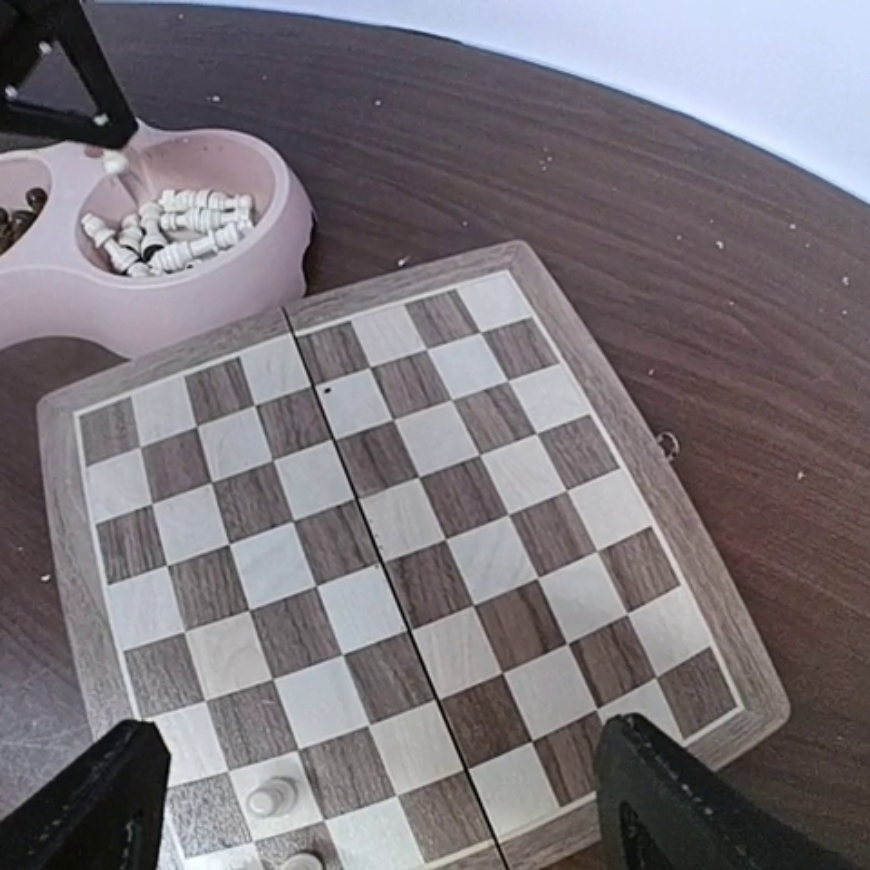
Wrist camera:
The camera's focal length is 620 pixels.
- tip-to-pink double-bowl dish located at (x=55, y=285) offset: Left 0.183 metres / up 0.037 metres / forward 0.256 metres
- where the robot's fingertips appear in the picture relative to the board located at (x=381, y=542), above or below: Below
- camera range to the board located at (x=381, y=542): 0.256 metres
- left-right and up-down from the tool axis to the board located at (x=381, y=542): Right 0.002 metres / down 0.059 metres
